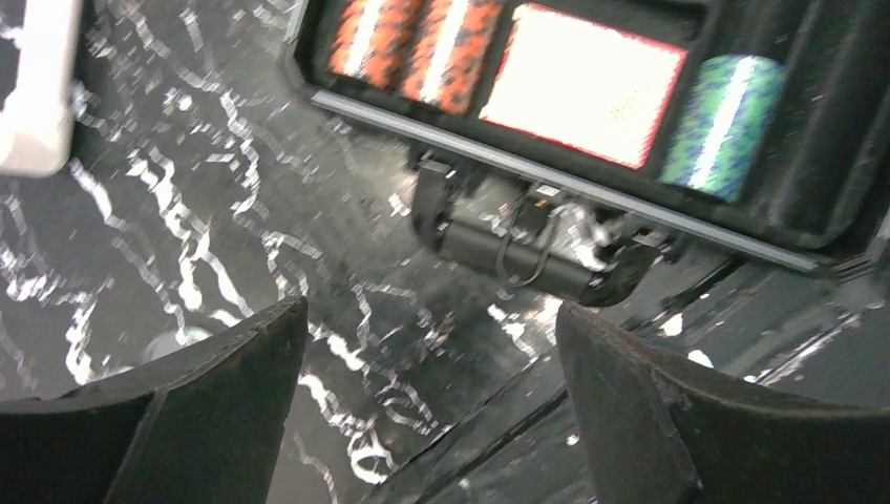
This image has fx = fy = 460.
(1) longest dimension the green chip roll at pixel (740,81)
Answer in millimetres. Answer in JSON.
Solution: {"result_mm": 69}
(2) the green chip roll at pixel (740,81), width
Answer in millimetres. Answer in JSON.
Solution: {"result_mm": 38}
